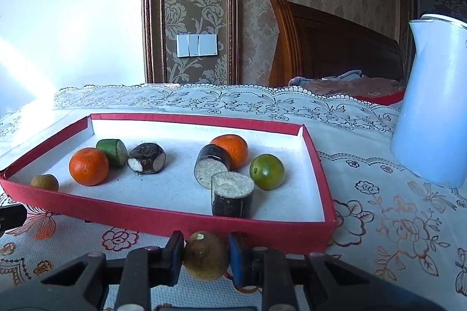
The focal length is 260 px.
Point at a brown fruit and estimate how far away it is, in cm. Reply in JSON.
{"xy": [205, 256], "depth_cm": 12.1}
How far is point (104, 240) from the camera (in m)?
0.199
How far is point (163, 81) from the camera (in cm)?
94.5
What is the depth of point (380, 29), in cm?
166.1
